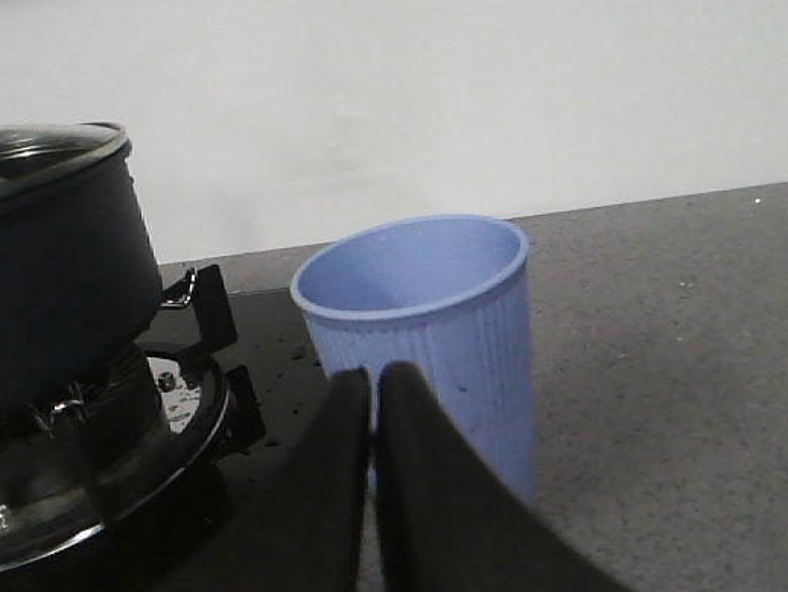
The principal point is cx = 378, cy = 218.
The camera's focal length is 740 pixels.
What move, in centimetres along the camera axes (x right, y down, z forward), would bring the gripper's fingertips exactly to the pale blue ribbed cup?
(1.1, 0.0, 10.1)
